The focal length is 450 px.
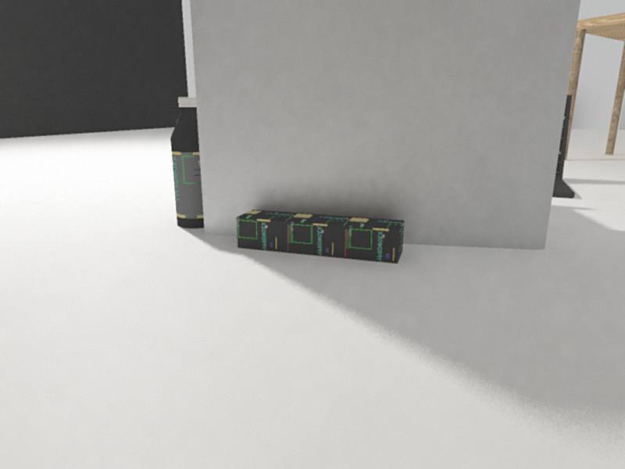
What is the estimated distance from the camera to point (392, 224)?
1.647 ft

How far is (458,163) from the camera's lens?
0.533 metres

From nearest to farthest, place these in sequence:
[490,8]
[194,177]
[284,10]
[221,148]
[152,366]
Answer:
[152,366] → [490,8] → [284,10] → [221,148] → [194,177]

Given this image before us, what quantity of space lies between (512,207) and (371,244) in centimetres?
18.4

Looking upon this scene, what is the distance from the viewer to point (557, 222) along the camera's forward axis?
26.90 inches

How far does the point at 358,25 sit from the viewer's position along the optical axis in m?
0.511

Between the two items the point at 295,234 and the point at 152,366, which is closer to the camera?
the point at 152,366

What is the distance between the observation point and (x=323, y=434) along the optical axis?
0.231 metres

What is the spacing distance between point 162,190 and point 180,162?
36.6cm

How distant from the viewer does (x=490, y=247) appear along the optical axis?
1.815ft

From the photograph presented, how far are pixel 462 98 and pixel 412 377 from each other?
1.171ft

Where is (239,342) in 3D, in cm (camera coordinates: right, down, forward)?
(-5.3, 7.8, 32.3)

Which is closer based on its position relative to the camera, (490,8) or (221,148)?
(490,8)

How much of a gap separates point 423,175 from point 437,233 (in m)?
0.075

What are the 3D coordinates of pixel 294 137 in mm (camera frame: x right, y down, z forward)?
(-22, -121, 555)

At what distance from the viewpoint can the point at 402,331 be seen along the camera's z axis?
1.120 feet

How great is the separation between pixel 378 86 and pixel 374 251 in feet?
0.639

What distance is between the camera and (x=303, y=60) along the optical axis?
0.530 meters

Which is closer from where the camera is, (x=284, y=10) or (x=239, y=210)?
(x=284, y=10)

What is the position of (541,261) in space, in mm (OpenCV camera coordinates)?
(258, 30, 503)

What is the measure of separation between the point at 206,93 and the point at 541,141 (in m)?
0.404

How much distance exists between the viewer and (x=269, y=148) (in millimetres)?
564

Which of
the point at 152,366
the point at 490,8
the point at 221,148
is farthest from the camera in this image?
the point at 221,148
